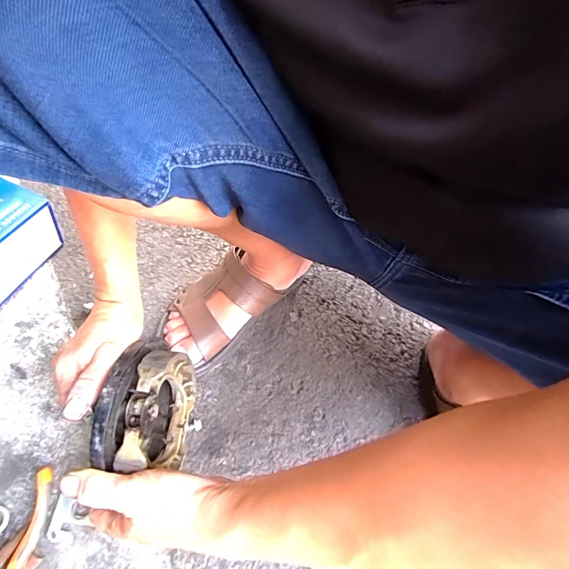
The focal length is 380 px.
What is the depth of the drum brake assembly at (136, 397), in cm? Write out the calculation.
Opposite edges: (142, 340), (142, 470)
Physical size ≈ 12.6 cm
Size in the image = 470 - 340 = 130 px
Distance = focal length · physical size / size in the image = 380 · 12.6 / 130 = 36.8 cm
